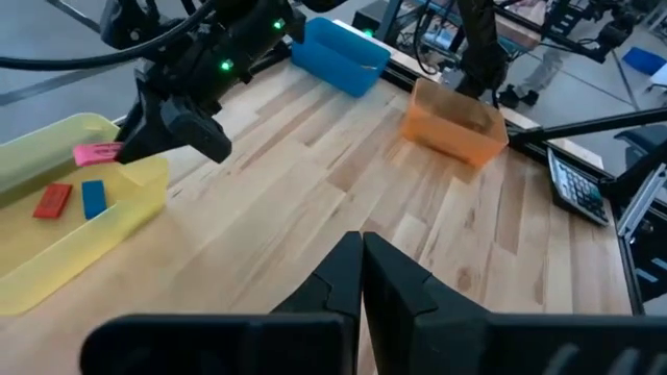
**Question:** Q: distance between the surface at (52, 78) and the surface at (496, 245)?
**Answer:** 2.120 m

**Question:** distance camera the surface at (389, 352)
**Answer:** 0.074 m

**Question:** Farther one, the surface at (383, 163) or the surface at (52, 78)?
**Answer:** the surface at (52, 78)

